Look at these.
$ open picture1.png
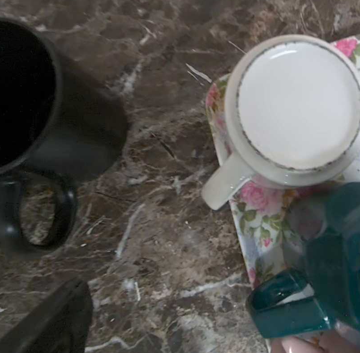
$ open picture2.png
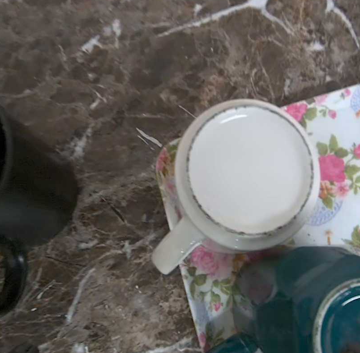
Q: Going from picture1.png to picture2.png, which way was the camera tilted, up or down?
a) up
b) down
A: a
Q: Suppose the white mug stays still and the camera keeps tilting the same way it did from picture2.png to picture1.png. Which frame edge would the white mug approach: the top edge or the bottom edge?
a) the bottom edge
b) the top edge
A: b
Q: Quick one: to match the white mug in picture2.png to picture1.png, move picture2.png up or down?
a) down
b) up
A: b
